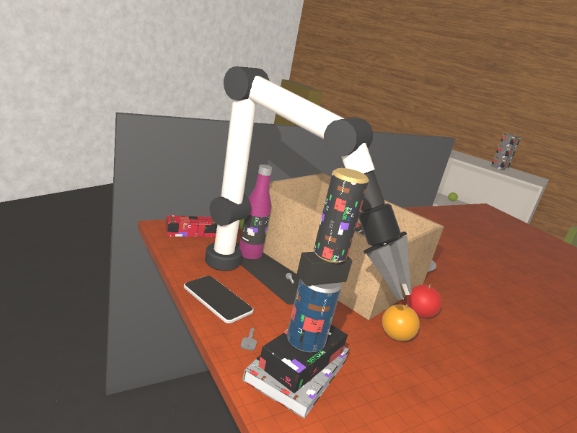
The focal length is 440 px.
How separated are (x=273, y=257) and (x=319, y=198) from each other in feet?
0.916

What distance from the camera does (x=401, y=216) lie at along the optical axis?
111.9 centimetres

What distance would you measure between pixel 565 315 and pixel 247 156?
91.2 centimetres

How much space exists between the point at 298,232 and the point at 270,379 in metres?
0.402

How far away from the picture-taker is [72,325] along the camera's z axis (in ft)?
6.575

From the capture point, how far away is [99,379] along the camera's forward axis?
69.12 inches

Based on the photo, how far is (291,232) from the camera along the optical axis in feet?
3.412

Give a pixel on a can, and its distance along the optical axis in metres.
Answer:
(312, 315), 0.670 metres

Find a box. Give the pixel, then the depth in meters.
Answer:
(190, 226), 1.110 meters

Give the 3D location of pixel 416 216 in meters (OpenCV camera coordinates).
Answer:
(0.320, -0.001, 1.090)

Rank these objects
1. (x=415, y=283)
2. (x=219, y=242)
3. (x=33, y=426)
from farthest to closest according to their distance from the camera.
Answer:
(x=33, y=426) → (x=415, y=283) → (x=219, y=242)

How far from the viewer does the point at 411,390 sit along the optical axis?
76.5 cm

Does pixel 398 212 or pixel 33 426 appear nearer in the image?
pixel 398 212

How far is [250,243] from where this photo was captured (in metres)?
1.057

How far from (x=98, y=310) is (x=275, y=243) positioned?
1.439 meters

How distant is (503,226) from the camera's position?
66.49 inches

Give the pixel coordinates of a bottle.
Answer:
[257,216]

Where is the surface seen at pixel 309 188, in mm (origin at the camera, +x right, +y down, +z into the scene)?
(60, -79, 1236)

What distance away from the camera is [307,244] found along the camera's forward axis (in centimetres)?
101.1

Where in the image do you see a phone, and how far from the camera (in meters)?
(218, 299), 0.886 meters

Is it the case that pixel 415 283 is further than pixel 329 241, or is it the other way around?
pixel 415 283
